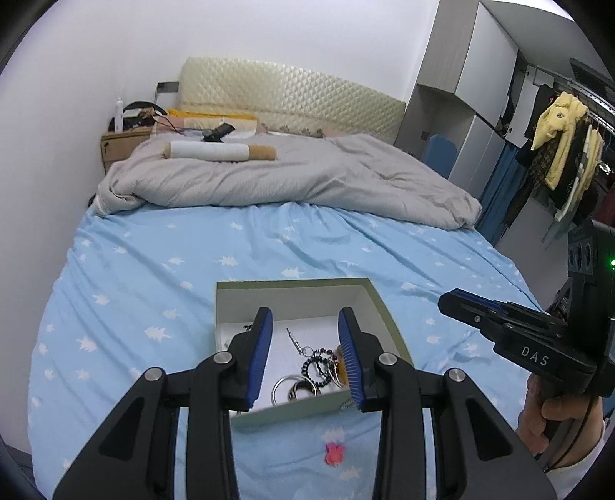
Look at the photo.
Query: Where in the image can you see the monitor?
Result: Can't see any monitor
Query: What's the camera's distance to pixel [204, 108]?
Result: Around 1254 millimetres
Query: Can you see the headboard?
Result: Yes
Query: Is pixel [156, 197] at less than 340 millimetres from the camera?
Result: No
